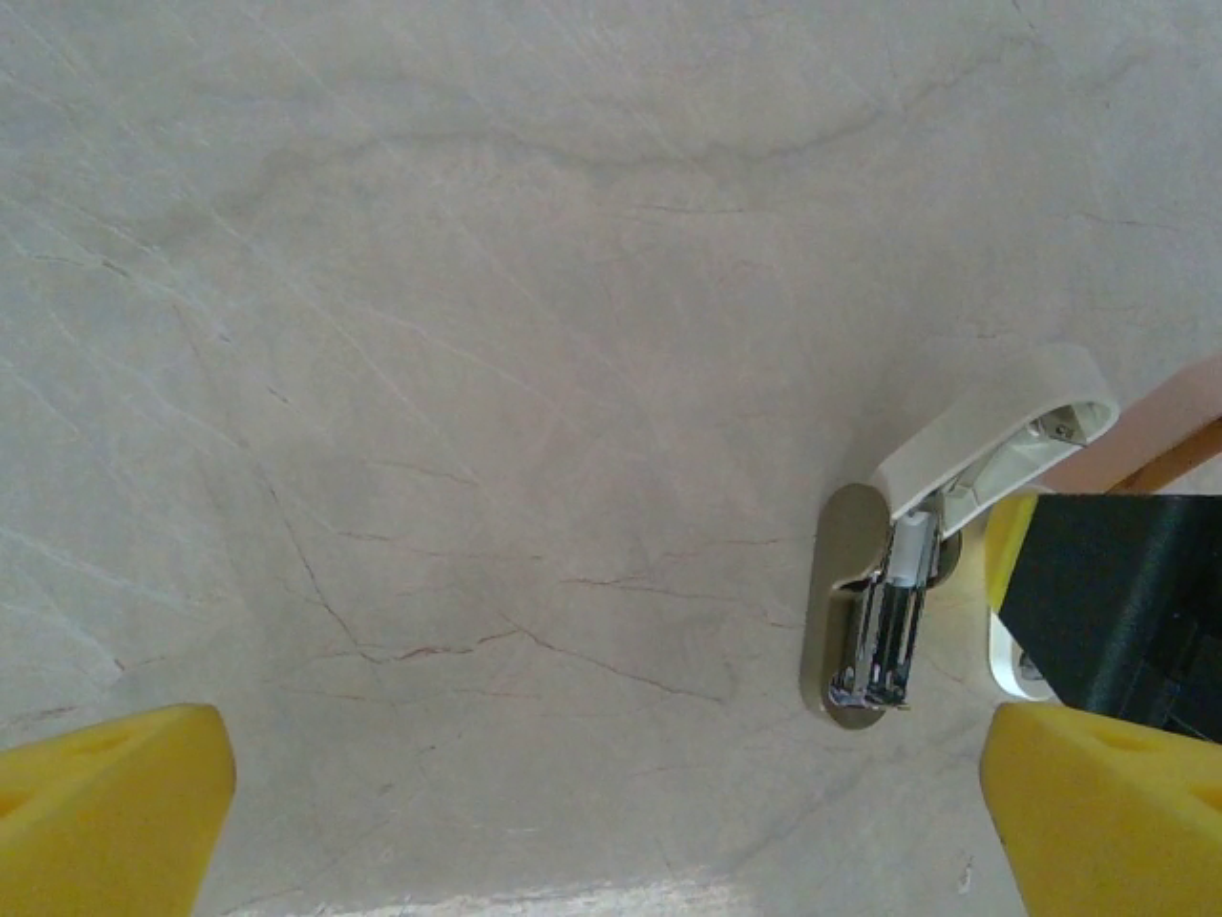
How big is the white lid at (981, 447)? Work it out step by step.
Actual size ≈ 5.4 cm
Edge pixels: (890, 508), (1099, 370)
Size in the image = √((1099 - 890)² + (508 - 370)²) = 250 px
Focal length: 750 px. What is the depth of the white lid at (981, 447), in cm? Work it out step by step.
Distance from the camera = focal length × actual size / size in the image = 750 × 5.4 / 250 = 16.2 cm
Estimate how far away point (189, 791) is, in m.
0.09
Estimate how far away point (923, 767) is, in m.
0.22
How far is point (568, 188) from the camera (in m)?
0.19
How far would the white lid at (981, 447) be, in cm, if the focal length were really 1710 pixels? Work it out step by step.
Distance from the camera = focal length × actual size / size in the image = 1710 × 5.4 / 250 = 36.9 cm
